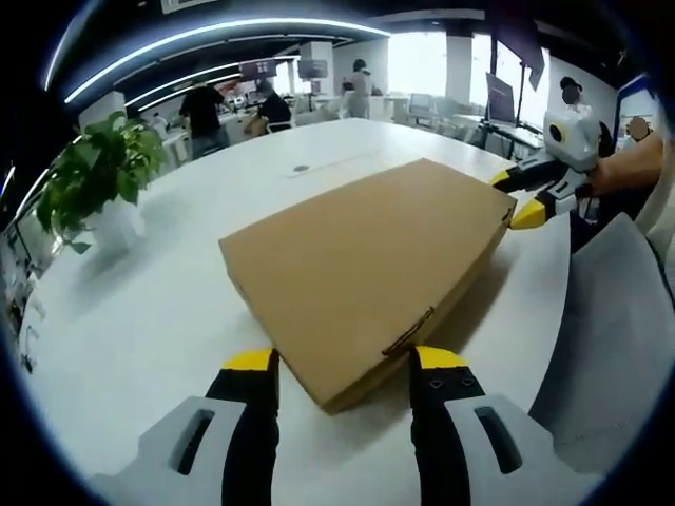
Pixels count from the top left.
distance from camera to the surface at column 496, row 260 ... 26.5 centimetres.
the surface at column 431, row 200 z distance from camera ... 19.4 centimetres.
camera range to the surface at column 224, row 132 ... 216.9 centimetres.
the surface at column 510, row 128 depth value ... 73.7 centimetres.
